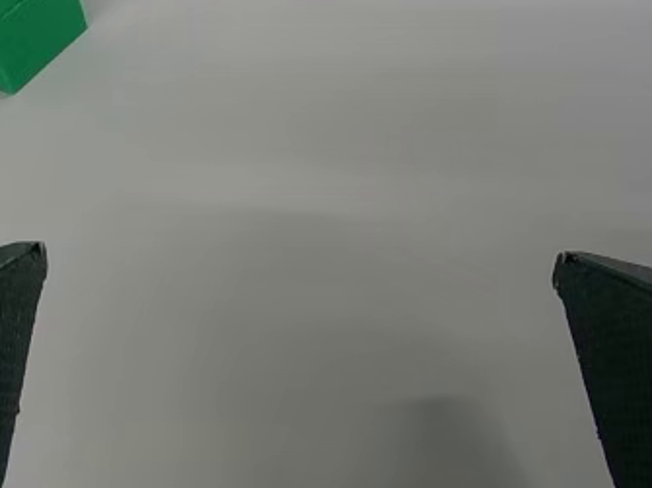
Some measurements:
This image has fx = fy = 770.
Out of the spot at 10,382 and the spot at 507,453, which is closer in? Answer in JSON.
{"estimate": "spot at 10,382"}
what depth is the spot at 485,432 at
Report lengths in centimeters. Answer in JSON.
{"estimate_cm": 10.9}
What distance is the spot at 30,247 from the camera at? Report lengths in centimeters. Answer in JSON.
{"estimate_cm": 9.6}
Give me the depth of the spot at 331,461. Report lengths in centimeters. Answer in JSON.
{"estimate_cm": 11.0}
